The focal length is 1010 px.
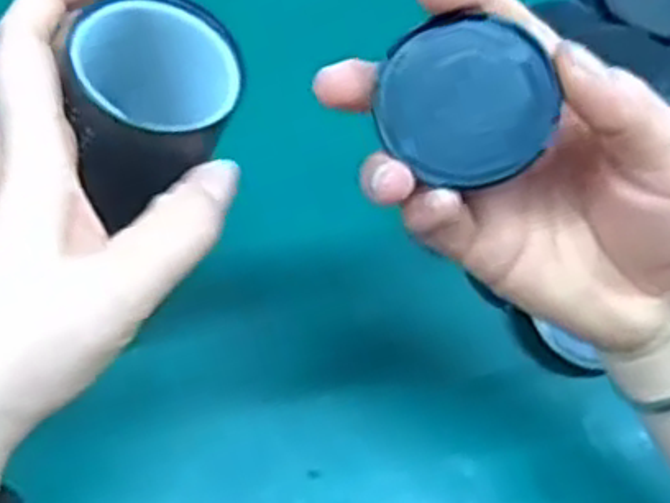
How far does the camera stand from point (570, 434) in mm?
442

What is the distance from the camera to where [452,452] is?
429mm

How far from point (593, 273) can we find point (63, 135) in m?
0.174

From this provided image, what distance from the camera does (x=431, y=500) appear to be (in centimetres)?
41.4

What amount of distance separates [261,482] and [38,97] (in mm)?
197

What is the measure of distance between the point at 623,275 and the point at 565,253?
1.8 cm

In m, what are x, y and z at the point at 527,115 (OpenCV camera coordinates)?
(0.052, -0.038, 0.297)

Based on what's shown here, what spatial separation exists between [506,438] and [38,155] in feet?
0.806

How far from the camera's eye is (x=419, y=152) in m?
0.302

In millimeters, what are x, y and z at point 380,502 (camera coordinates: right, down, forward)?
(16, 98, 411)

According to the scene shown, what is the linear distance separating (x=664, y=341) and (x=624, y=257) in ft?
0.126

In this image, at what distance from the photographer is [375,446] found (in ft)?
1.398

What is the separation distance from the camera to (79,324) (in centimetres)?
26.3

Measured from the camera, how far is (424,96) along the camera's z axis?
30.3cm

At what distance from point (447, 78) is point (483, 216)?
0.052 metres

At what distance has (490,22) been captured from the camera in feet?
0.986

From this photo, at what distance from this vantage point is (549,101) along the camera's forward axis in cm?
29.7

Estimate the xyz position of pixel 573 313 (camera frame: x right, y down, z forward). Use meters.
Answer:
(0.074, 0.019, 0.345)
